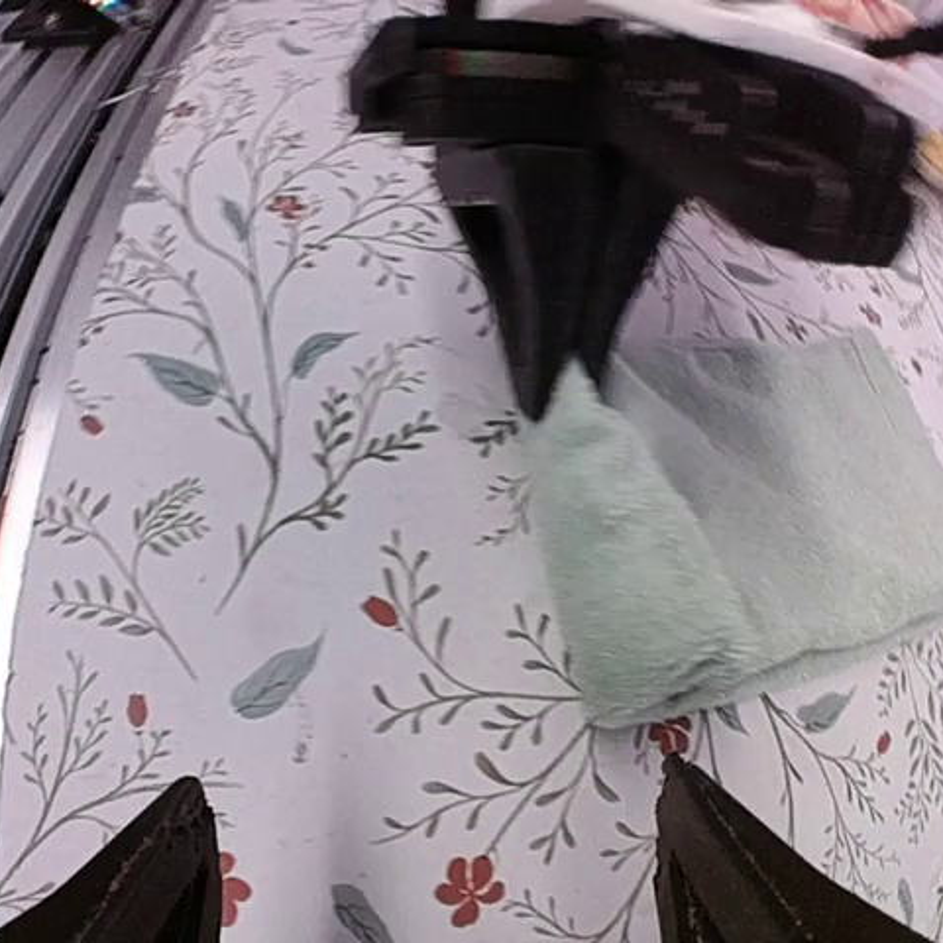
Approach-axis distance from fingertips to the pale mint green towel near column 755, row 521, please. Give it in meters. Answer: Roughly 0.115 m ahead of the tips.
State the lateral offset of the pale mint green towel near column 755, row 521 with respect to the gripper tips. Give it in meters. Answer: About 0.108 m right, I think.
